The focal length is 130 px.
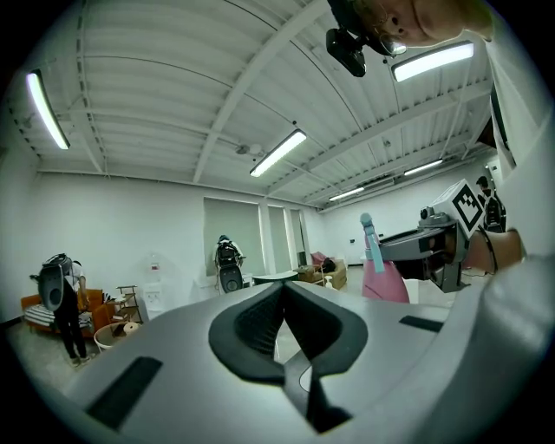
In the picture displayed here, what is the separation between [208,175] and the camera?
8.124 ft

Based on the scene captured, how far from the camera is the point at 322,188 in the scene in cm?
398.5

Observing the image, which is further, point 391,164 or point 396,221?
point 396,221

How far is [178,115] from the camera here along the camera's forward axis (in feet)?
3.518

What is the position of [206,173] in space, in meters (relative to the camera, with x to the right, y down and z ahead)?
(-1.480, -0.964, 2.401)

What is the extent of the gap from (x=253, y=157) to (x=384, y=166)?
325.1 cm

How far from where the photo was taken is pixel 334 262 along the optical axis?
10.365 feet

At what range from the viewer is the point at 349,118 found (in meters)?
1.469

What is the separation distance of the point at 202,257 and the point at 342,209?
5.006 meters

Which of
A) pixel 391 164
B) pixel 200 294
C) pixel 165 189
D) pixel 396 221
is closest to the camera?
pixel 200 294

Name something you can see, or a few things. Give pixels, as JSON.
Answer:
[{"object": "pink bottle", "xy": [381, 280]}]

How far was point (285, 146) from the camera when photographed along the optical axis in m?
1.573

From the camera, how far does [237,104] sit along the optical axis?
3.856 feet

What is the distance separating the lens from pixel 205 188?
8.697ft

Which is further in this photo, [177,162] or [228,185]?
[228,185]

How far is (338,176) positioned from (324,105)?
2.269 metres

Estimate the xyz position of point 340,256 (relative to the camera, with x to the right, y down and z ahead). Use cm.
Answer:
(243.0, 141.1, 480.9)

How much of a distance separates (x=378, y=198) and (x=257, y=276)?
4789 millimetres
